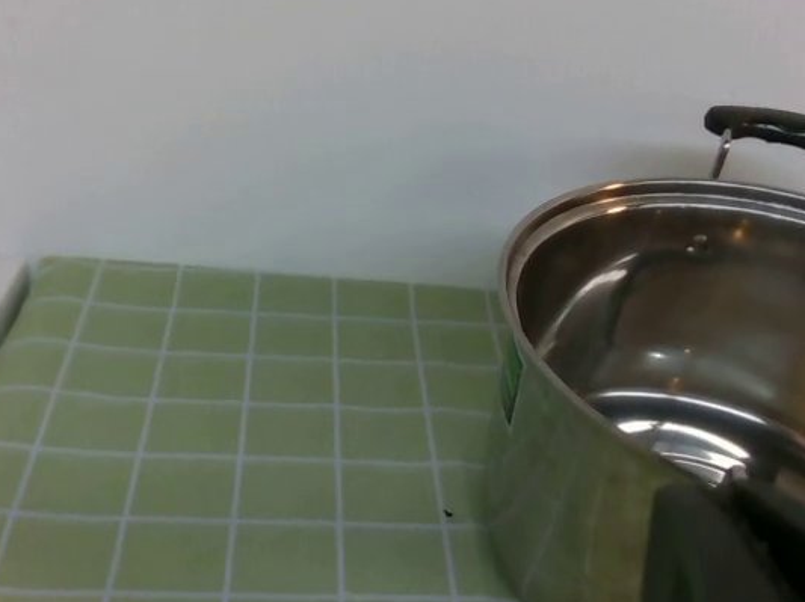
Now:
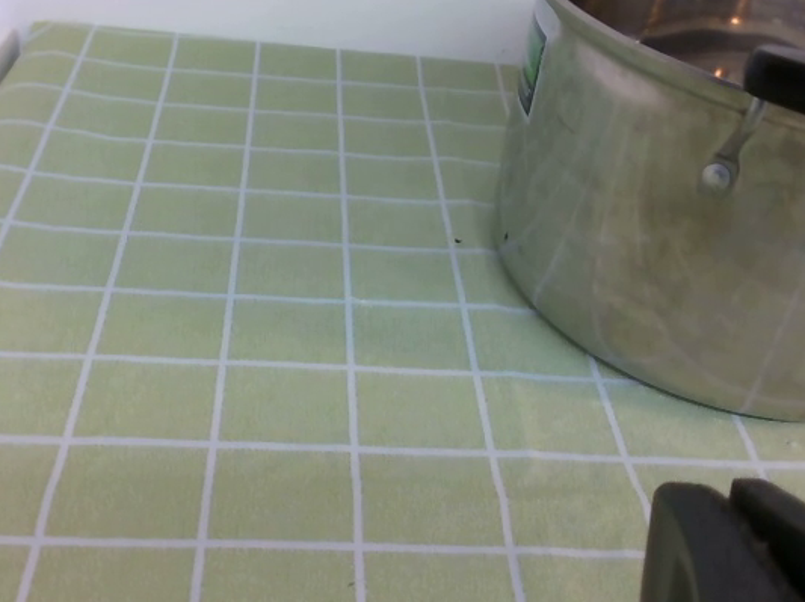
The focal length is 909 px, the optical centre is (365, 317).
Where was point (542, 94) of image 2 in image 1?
[521, 415]
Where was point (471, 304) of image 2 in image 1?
[463, 596]
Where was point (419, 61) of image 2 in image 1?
[412, 289]
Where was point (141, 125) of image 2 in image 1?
[143, 383]
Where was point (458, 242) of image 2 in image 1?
[449, 515]
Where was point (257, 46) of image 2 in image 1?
[257, 277]
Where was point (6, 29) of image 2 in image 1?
[16, 264]
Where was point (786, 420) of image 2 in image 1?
out of view
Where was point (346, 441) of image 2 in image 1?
out of view
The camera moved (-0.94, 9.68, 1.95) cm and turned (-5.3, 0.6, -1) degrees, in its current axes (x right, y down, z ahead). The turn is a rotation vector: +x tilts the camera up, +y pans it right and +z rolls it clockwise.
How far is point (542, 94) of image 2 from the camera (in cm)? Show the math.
Same point in image 1: (521, 415)
Lens distortion: small
With the camera's turn undone = (521, 415) rotated by (5.3, -0.6, 1) degrees = (509, 333)
Disparity in y = 333 - 94 = 239 px
Pixels from centre = 333 - 317 = 16 px
Depth = (focal length * move down - pixels from centre * move ahead) / disparity = (909 * 9.68 - 16 * 1.95) / 239 = (8799.12 - 31.2) / 239 = 8767.92 / 239 = 36.7 cm
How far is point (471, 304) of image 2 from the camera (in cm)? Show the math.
Same point in image 1: (463, 596)
Lens distortion: small
With the camera's turn undone = (463, 596) rotated by (5.3, -0.6, 1) degrees = (447, 508)
Disparity in y = 508 - 304 = 204 px
Pixels from centre = 508 - 317 = 191 px
Depth = (focal length * move down - pixels from centre * move ahead) / disparity = (909 * 9.68 - 191 * 1.95) / 204 = (8799.12 - 372.45) / 204 = 8426.67 / 204 = 41.3 cm
